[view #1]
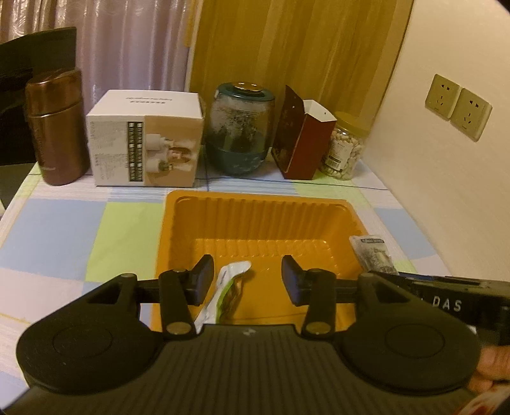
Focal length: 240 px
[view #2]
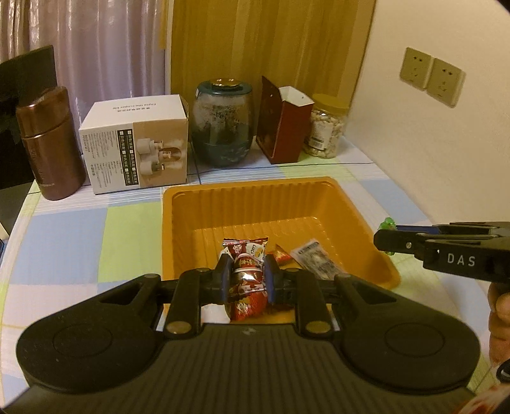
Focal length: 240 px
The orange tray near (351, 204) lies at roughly 335 mm from the camera.
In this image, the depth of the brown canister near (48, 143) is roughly 280 mm.
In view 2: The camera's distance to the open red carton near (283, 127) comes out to 445 mm.
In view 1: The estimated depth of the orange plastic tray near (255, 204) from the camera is 317 mm.
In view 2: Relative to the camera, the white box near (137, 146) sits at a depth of 344 mm.
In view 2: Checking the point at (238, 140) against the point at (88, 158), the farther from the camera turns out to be the point at (238, 140).
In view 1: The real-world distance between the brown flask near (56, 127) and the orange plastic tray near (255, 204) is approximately 340 mm.
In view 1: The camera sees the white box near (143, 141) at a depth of 324 mm.
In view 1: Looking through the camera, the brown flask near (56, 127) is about 272 mm away.
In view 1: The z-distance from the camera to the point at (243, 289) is 277 mm.
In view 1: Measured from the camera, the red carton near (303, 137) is 416 mm away.
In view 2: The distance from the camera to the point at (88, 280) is 254 mm.
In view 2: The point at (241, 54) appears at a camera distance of 438 mm.
